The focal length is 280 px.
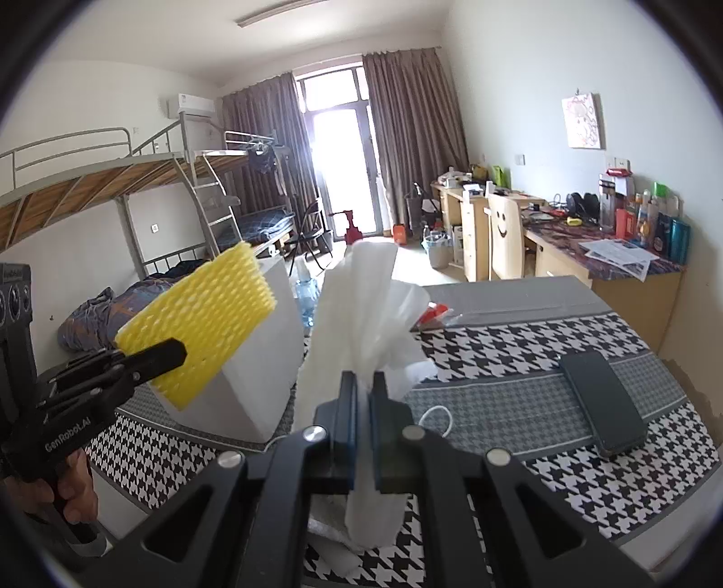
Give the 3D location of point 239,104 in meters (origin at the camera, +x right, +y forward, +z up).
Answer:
(-1.813, 2.961, 2.998)

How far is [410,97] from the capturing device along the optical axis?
282.0 cm

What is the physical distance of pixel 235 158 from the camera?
2391mm

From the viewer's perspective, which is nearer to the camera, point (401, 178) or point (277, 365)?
point (277, 365)

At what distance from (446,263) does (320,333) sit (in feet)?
8.61

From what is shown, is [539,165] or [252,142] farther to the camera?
[252,142]

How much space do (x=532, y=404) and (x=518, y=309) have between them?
0.713 feet

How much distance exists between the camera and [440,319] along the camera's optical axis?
43.7 cm

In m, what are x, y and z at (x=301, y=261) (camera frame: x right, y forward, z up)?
(-0.102, 0.451, 0.078)

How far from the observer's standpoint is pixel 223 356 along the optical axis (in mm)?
168

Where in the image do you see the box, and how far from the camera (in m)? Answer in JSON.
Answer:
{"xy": [267, 362], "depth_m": 0.283}

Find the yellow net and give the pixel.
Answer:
[198, 316]

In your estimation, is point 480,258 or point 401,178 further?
point 401,178

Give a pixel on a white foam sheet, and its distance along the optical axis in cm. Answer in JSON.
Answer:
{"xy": [361, 316], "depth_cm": 12.4}

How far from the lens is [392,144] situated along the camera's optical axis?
10.417 ft

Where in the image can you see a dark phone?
(603, 402)

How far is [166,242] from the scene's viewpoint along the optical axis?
2369 millimetres

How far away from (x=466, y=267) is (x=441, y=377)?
197.6 cm

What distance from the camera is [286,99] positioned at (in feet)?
9.61

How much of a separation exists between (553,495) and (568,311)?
0.47m

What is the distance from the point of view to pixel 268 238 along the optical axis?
9.812ft
